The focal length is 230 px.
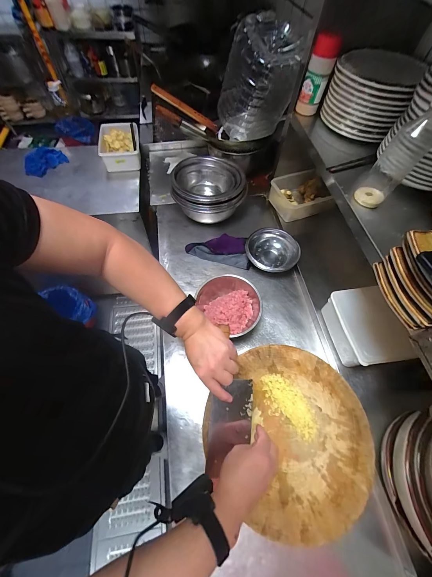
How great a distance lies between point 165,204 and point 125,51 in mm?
1955

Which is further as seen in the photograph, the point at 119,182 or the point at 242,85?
the point at 119,182

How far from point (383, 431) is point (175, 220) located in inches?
34.47

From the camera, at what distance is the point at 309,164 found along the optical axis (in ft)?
2.77

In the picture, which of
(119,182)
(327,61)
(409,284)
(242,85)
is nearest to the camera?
(409,284)

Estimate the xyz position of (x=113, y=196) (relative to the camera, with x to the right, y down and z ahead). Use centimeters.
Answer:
(-45.9, -40.9, 102.3)

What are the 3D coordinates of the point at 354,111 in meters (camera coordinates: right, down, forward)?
(0.343, -0.437, 0.567)

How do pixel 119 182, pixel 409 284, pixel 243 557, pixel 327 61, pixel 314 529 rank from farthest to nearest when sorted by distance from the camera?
pixel 119 182 > pixel 327 61 > pixel 243 557 > pixel 314 529 > pixel 409 284

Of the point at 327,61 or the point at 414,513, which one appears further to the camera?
the point at 327,61

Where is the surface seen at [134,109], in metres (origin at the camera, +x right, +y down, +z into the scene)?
(-0.784, -1.705, 2.188)

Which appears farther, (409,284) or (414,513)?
(414,513)

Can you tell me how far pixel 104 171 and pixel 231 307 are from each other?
0.87 m

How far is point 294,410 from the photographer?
1.641 ft

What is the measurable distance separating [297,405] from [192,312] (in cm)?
32.2

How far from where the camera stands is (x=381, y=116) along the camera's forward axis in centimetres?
55.6

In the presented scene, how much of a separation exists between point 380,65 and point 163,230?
2.603 ft

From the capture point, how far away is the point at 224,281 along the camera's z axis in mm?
768

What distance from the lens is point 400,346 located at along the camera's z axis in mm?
560

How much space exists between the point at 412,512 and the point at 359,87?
890 mm

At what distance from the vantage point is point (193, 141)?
110.5 centimetres

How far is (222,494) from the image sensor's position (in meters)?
0.34

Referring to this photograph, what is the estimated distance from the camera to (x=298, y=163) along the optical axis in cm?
85.7

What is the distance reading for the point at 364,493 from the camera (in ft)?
1.46
